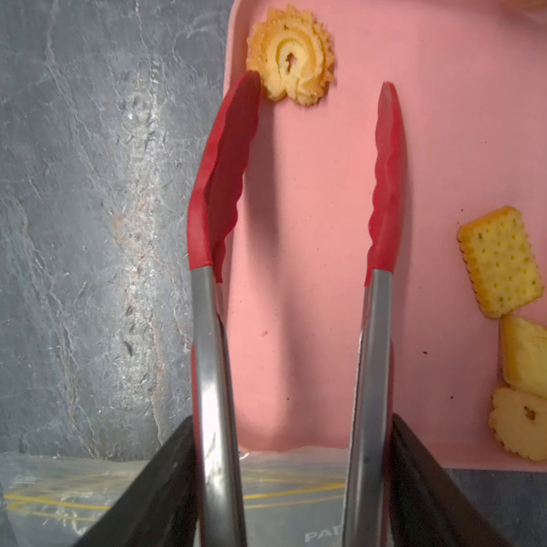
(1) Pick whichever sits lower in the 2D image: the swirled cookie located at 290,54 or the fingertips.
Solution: The fingertips
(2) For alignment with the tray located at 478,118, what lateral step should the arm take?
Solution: 3.7 in right
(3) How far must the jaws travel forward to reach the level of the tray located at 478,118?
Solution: 4.4 in
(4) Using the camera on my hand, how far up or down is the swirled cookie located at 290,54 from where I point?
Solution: 4.2 in up
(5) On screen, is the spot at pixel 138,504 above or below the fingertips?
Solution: Below
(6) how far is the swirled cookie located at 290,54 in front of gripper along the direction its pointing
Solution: 4.4 in
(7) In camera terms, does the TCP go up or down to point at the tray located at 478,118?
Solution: Up
